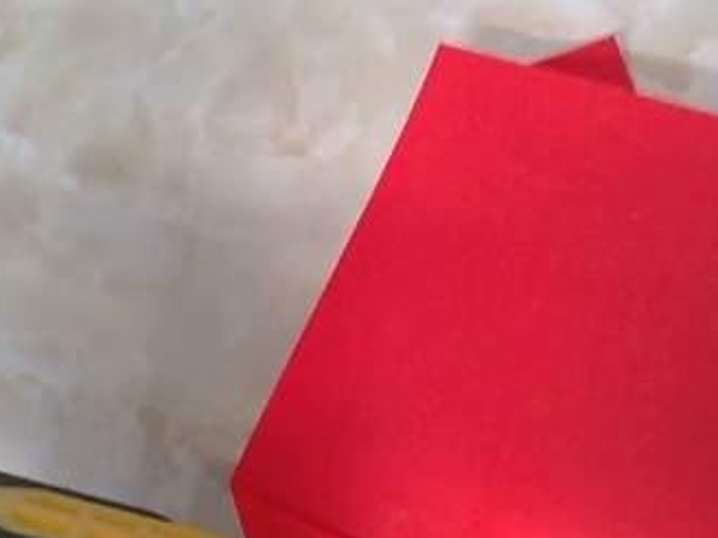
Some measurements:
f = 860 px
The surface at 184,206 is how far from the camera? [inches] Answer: The depth is 8.6 in.
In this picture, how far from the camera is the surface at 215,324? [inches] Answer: 8.1 in, roughly.
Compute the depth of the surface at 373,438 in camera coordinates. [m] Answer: It's roughly 0.174 m from the lens.
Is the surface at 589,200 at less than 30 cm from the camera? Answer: yes
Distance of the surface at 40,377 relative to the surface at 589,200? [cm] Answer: Straight line: 15.7 cm.
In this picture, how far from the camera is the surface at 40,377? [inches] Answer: The depth is 9.3 in.
